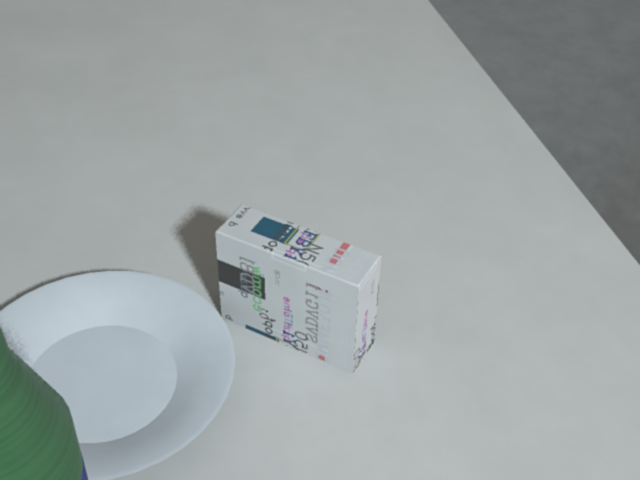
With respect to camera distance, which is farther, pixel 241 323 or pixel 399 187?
pixel 399 187

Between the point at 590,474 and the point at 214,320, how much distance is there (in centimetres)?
22.4

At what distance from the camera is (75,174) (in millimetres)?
674

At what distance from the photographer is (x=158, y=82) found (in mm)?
767

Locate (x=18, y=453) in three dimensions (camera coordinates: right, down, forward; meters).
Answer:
(-0.101, 0.072, 0.314)

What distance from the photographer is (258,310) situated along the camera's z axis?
0.548m

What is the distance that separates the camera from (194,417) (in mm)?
498

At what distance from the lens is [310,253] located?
1.677ft

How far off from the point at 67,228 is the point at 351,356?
22.5 cm

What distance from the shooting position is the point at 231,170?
681 mm

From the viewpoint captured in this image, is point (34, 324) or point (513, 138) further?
point (513, 138)

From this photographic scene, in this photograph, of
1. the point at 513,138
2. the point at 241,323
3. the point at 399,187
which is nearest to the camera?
the point at 241,323

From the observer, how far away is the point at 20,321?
54.8 cm

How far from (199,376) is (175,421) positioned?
0.033m

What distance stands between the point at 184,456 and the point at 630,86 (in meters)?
1.691

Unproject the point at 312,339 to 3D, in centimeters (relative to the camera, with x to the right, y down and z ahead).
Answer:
(-0.4, 5.7, 53.9)

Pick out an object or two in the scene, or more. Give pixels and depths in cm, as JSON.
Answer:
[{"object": "box", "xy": [298, 286], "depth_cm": 51.7}]

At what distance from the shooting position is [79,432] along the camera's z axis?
1.647 feet
